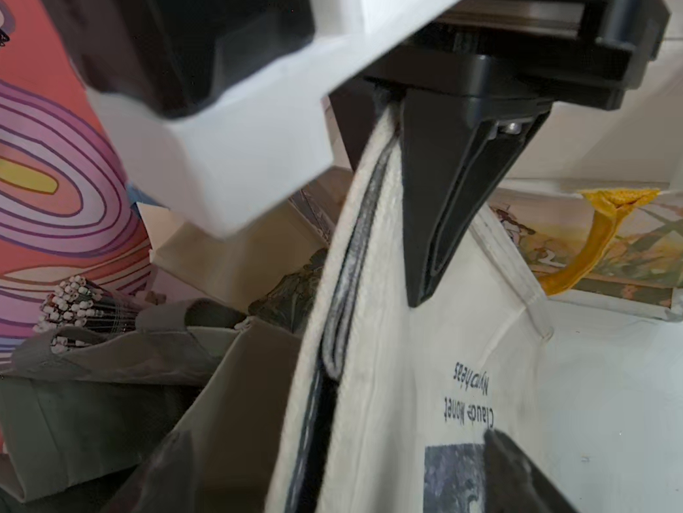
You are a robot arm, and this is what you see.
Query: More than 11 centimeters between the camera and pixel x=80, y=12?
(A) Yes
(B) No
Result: B
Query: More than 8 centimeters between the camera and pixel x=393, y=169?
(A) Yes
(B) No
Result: A
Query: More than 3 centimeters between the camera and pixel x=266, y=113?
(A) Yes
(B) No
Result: A
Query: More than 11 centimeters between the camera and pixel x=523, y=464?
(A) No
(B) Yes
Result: A
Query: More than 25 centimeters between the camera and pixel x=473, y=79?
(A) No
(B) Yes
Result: A
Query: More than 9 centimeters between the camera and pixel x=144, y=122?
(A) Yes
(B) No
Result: B
